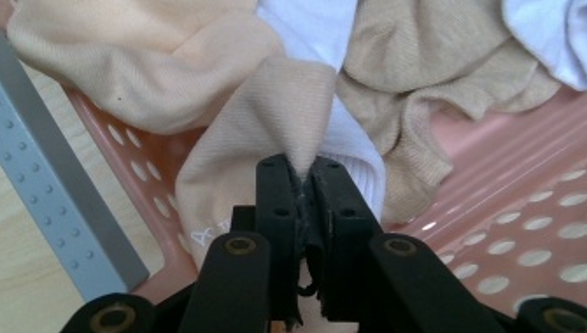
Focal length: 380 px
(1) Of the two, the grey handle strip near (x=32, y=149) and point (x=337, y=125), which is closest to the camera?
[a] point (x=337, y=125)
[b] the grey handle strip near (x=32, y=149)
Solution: b
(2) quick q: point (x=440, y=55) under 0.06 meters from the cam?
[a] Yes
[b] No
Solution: b
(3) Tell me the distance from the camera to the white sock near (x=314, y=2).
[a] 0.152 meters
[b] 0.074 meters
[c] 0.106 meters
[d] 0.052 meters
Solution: a
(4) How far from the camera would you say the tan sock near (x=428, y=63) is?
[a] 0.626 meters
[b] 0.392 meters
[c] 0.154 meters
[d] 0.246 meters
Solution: c
